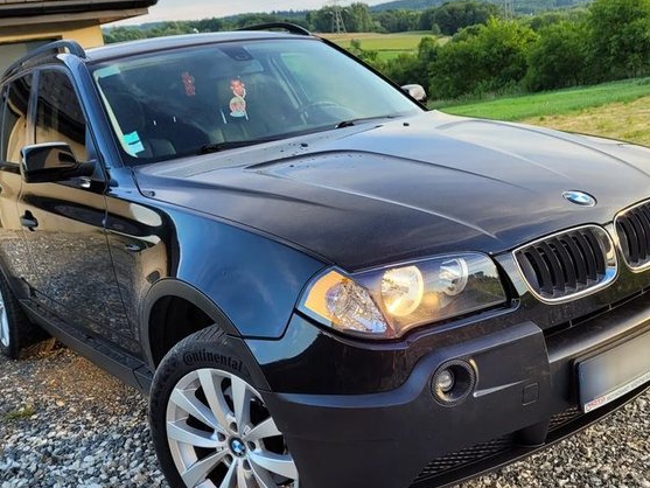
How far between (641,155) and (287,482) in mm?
1878

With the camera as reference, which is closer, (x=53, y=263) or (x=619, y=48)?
(x=53, y=263)

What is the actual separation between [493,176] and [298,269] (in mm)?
852

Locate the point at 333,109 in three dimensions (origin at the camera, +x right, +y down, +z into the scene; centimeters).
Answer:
(4, -68, 383)

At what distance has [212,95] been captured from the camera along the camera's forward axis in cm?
360

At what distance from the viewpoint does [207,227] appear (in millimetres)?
2566

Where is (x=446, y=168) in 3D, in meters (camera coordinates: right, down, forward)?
(0.44, -0.27, 2.77)

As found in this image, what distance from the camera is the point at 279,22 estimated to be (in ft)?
15.9

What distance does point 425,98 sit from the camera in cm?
445

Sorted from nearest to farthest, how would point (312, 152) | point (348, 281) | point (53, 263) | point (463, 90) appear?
1. point (348, 281)
2. point (312, 152)
3. point (53, 263)
4. point (463, 90)

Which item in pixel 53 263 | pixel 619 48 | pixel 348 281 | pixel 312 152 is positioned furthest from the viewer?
pixel 619 48

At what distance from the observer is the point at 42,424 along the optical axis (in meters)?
4.02

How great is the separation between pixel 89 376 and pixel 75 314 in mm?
950

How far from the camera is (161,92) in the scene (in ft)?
11.5

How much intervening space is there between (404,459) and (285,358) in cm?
43

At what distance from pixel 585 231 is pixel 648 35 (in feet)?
202

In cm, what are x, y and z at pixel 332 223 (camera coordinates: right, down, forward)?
(2, -6, 233)

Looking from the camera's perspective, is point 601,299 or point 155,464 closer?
point 601,299

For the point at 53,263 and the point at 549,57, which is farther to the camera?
the point at 549,57

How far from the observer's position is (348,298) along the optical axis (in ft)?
7.00

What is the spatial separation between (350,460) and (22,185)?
9.04ft

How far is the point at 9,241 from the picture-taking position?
441 centimetres

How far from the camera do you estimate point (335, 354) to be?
211 centimetres
